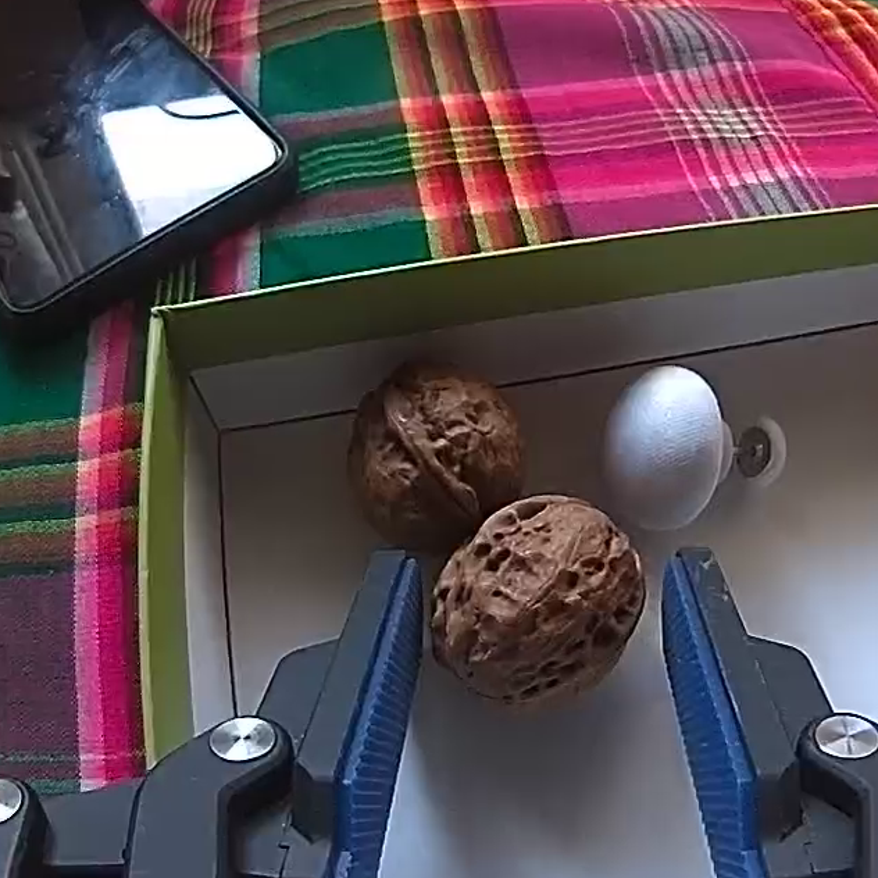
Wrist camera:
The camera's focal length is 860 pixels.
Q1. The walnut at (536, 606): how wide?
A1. 0.029 metres

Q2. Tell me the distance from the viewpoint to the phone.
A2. 0.179 metres

